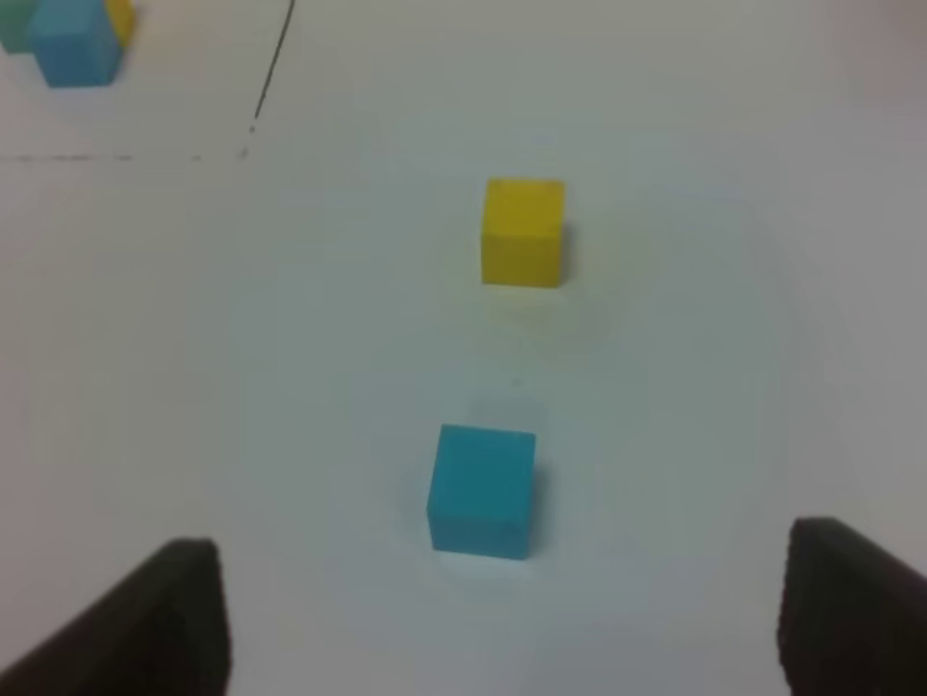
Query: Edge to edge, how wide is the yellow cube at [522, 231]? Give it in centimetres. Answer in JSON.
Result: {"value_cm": 4.0}
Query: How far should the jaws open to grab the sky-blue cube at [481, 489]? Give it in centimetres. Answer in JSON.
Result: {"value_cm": 4.0}
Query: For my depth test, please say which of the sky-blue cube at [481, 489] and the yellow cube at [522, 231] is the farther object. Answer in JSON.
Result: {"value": "yellow cube"}
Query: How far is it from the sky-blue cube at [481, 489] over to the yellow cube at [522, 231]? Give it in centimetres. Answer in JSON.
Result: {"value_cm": 14.5}
